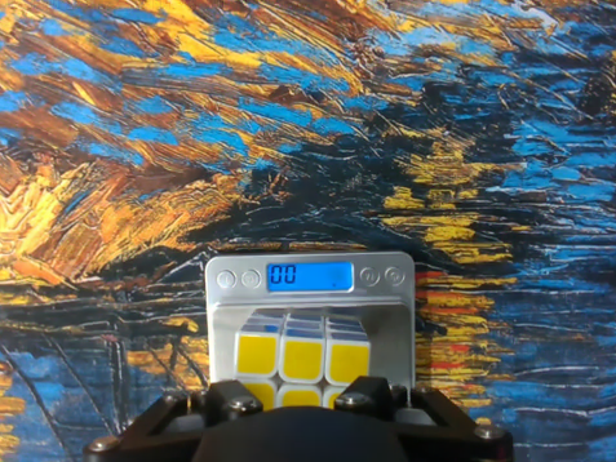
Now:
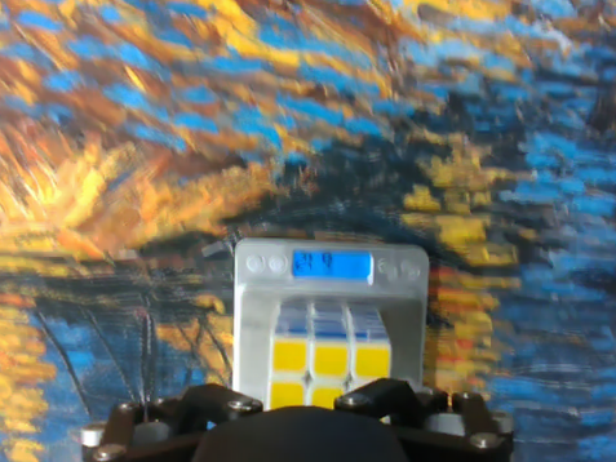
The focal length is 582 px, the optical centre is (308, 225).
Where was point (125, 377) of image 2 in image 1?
[98, 405]
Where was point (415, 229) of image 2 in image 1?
[398, 232]
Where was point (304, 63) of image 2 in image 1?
[264, 64]
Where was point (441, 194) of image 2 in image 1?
[423, 193]
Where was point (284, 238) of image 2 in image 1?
[257, 251]
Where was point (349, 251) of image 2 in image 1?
[327, 261]
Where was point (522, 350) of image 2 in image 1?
[522, 352]
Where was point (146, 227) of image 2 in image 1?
[108, 249]
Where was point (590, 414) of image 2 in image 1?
[600, 414]
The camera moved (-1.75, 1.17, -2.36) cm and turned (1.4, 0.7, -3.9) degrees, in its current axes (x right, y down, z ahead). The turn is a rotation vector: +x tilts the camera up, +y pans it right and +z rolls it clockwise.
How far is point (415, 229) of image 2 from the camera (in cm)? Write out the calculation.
In image 1: (398, 232)
Lens distortion: small
Corrected for the turn = (398, 232) rotated by (-1.4, -0.7, 3.9) degrees = (390, 252)
Parallax in x = 390 − 415 = -25 px
Pixels from centre = 390 − 308 = 82 px
Depth = (focal length × move right − pixels from centre × move ahead) / parallax = (582 × (-1.75) − 82 × (-2.36)) / (-25) = (-1018.5 − (-193.52)) / (-25) = -824.98 / (-25) = 33.0 cm
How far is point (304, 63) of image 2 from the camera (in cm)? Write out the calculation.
In image 1: (264, 64)
Lens distortion: small
Corrected for the turn = (264, 64) rotated by (-1.4, -0.7, 3.9) degrees = (268, 76)
Parallax in x = 268 − 304 = -36 px
Pixels from centre = 268 − 308 = -40 px
Depth = (focal length × move right − pixels from centre × move ahead) / parallax = (582 × (-1.75) − (-40) × (-2.36)) / (-36) = (-1018.5 − 94.4) / (-36) = -1112.9 / (-36) = 30.9 cm
